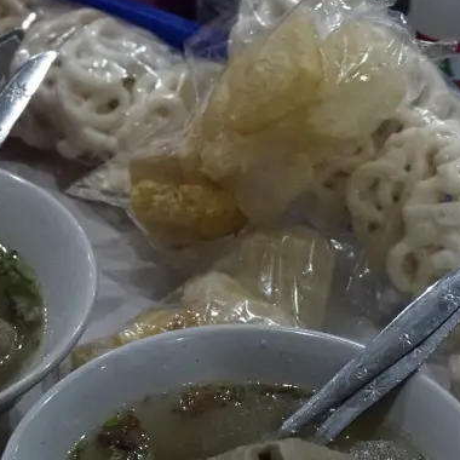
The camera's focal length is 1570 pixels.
The camera's distance to the clear plastic bag at pixel (x=242, y=289) comes out to 72 centimeters.
The distance from the camera to the yellow fried tofu at pixel (x=184, y=212) is 74 centimeters.
The camera sees point (x=206, y=147) at a depth of 74 centimeters.
Point (x=444, y=160) has a depth from the camera of 71 centimeters.
